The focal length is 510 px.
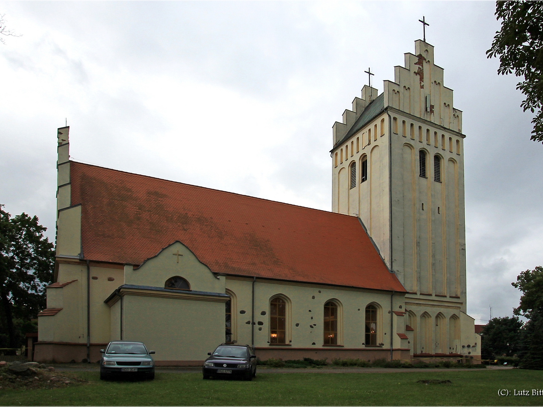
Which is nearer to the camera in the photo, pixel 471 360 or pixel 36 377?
pixel 36 377

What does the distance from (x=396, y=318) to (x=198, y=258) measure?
13173 millimetres

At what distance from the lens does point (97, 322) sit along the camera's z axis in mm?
21933

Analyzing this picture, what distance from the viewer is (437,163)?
37.1 m

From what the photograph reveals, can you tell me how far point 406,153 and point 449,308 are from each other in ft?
36.3

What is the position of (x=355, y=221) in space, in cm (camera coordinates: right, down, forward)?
(597, 128, 3621)

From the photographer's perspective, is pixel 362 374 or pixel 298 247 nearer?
pixel 362 374

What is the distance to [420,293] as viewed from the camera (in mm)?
33496

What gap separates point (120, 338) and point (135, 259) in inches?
189

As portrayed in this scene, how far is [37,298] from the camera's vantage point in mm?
37066

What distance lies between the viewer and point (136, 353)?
15666mm

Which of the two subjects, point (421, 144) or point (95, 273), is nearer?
point (95, 273)

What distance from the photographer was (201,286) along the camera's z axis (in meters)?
22.0

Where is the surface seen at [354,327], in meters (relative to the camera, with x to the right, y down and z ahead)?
(4.77, 7.13, 29.09)

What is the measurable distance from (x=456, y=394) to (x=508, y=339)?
212ft

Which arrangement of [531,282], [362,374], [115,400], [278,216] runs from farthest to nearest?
[531,282] > [278,216] > [362,374] > [115,400]

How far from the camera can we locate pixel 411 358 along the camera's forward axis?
30969mm

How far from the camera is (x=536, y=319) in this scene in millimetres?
39216

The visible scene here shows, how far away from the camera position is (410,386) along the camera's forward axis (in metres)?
15.2

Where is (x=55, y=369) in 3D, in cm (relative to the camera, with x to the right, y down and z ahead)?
(-734, 563, 1714)

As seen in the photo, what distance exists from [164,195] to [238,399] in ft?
60.2

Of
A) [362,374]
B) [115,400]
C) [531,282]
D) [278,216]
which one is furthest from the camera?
[531,282]

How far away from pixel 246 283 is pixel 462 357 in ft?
57.3
